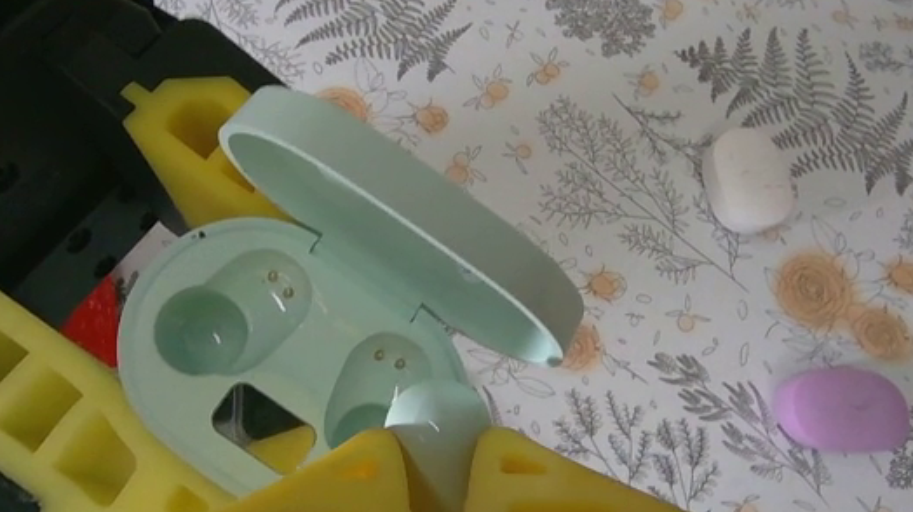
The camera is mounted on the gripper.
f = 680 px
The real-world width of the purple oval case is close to 4 cm.
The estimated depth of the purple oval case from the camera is 33 cm.
